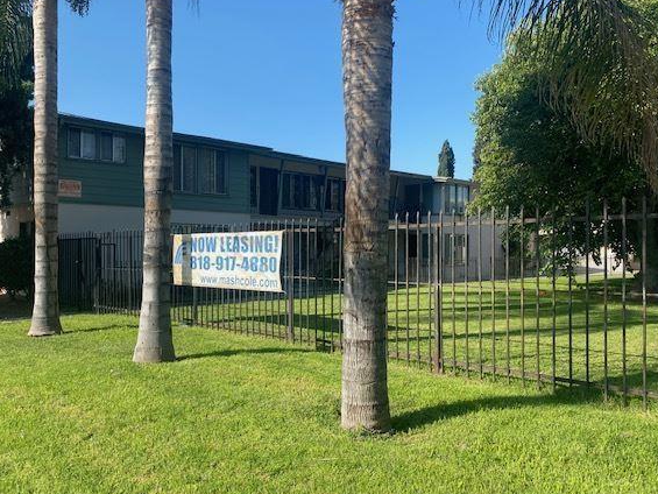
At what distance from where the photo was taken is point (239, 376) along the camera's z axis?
22.8 ft

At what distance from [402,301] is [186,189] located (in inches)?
325

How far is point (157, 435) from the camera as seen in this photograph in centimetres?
496

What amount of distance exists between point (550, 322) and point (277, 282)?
21.9ft

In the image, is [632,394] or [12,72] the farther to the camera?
[12,72]

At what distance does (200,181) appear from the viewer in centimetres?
2107

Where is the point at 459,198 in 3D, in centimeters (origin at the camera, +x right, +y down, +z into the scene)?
(689, -256, 3210)

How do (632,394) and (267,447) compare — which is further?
(632,394)

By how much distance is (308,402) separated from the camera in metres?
5.81

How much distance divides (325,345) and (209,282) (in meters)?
2.61

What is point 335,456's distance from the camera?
441 cm

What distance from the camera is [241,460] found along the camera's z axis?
14.3ft

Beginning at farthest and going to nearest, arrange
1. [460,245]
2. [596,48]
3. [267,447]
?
[460,245] → [596,48] → [267,447]

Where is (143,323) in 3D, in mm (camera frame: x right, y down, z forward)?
(-2424, 999, 7836)

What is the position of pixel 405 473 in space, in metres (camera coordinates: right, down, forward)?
(0.52, 1.53, 4.09)

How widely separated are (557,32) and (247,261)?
5613mm

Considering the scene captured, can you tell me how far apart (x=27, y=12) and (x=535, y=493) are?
40.9 feet

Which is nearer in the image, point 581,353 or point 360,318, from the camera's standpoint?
point 360,318

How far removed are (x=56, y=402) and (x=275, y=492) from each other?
10.4 feet

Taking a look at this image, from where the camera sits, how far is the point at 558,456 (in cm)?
432

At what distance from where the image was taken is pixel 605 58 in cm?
559

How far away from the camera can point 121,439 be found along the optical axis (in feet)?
16.0

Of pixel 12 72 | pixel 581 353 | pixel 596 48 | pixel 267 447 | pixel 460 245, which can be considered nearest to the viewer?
pixel 267 447
